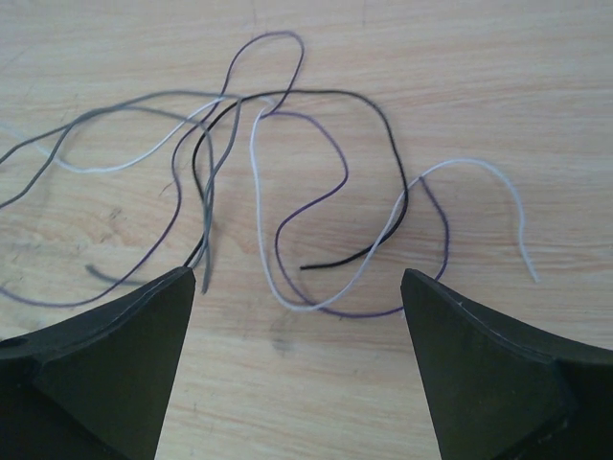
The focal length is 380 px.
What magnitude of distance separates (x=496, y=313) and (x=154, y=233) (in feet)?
0.781

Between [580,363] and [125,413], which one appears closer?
[580,363]

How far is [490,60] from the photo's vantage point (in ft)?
0.928

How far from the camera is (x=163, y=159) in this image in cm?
30.0

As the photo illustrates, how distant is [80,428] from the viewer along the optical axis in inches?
2.92

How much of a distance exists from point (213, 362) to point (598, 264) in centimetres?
23.0

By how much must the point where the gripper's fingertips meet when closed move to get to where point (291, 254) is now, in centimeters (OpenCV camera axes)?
(-0.5, -0.3, 9.8)

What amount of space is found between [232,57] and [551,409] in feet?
1.145

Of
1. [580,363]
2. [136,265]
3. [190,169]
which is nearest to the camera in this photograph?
[580,363]

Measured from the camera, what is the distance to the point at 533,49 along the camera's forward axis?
28.0 centimetres

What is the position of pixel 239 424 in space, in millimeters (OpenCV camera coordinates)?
(-38, 107, 210)

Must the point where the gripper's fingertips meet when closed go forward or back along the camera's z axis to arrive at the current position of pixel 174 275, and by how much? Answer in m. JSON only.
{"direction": "back", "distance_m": 0.019}

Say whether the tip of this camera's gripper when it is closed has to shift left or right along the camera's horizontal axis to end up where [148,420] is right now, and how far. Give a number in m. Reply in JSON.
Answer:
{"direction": "left", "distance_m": 0.040}

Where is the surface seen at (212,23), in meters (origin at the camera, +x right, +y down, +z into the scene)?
(-0.093, -0.202, 0.361)

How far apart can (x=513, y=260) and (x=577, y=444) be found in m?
0.178

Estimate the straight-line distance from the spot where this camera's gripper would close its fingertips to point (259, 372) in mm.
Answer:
98

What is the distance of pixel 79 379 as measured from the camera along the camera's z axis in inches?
2.88

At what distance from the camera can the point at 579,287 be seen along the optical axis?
0.208m

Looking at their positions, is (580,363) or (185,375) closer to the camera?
(580,363)

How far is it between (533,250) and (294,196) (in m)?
0.154

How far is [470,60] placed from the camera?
0.939 ft

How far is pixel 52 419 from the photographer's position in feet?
0.216

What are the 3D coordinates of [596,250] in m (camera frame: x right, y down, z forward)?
(0.166, 0.011, 0.214)

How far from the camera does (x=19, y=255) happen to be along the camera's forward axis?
0.285 meters

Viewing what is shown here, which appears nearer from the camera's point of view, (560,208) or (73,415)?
(73,415)

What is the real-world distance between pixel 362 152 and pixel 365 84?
65mm

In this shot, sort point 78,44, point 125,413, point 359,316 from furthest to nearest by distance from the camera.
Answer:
point 78,44, point 359,316, point 125,413
